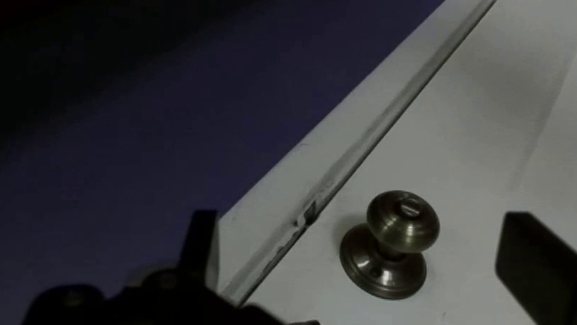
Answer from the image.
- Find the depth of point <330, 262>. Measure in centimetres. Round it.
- It's about 41cm away.
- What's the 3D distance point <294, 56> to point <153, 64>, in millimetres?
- Estimated: 159mm.
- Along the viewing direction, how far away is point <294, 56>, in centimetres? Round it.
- It's about 59cm away.
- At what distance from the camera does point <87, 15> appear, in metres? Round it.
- Looks like 0.57m.
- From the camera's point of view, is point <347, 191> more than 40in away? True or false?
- false
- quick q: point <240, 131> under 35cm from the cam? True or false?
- false
